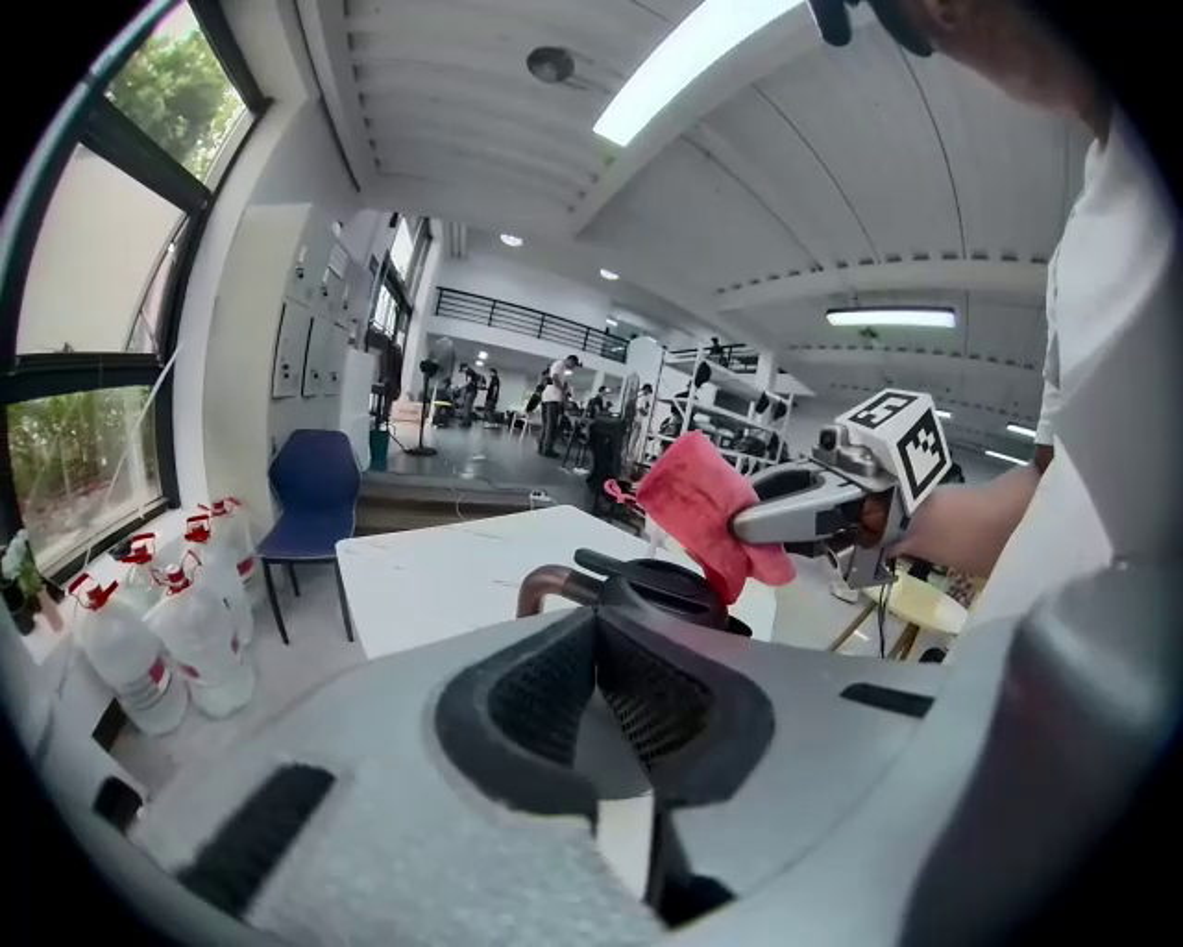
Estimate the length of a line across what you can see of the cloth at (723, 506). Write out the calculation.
Real span ≈ 7.4 cm
Endpoints: (682, 548), (749, 481)
Span in the image = √((749 − 682)² + (548 − 481)²) = 95 px
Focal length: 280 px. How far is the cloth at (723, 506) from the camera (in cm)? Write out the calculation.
Depth = focal length × real span / span in the image = 280 × 7.4 / 95 = 21.8 cm
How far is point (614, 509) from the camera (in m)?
2.873
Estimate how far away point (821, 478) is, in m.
0.196
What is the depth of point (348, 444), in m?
1.066
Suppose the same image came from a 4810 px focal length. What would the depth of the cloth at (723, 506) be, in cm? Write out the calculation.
Depth = focal length × real span / span in the image = 4810 × 7.4 / 95 = 374.7 cm
